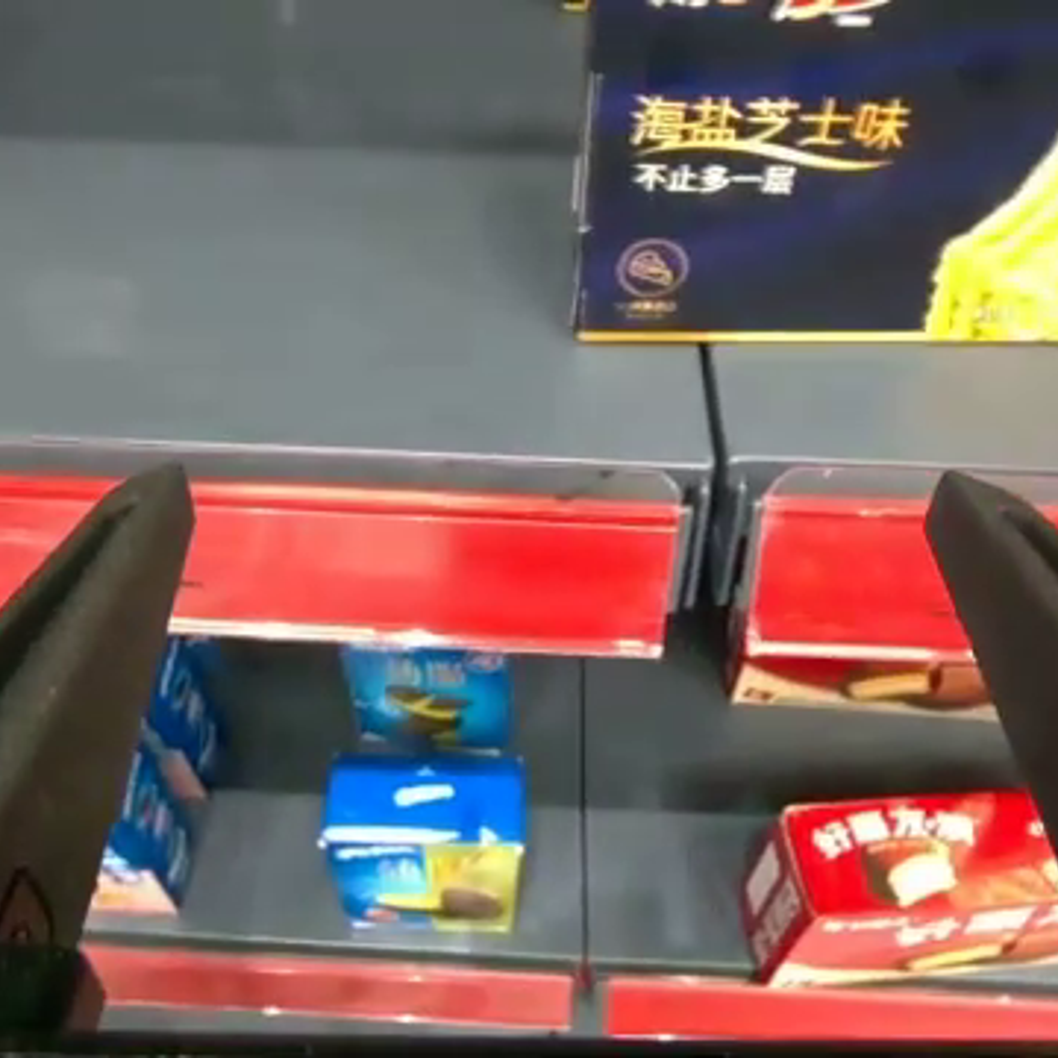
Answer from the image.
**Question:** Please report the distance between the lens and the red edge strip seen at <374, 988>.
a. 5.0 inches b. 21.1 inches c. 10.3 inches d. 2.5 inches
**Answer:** b. 21.1 inches

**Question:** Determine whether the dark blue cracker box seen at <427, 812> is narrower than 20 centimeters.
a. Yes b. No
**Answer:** a. Yes

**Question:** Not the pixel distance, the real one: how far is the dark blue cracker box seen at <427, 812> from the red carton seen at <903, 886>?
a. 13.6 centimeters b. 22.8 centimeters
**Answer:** b. 22.8 centimeters

